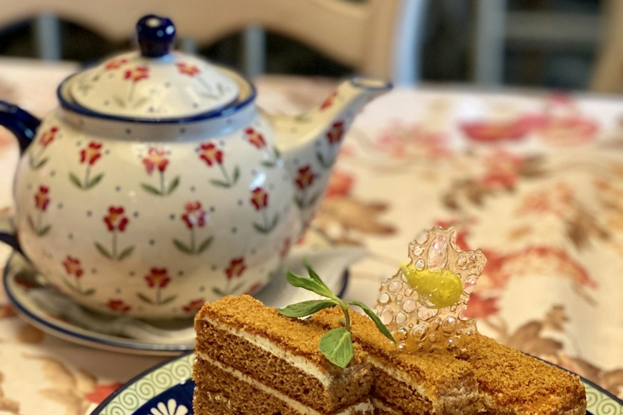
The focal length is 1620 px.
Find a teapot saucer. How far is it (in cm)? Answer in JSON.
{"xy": [140, 331], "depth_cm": 76.6}
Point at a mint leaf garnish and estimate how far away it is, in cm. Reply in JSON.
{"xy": [337, 334], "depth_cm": 62.6}
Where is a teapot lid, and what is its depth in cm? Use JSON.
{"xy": [153, 80], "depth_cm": 74.5}
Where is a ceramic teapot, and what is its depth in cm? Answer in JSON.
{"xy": [156, 179], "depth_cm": 73.6}
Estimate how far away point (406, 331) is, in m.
0.642
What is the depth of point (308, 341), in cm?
63.9
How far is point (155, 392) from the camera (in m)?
0.721
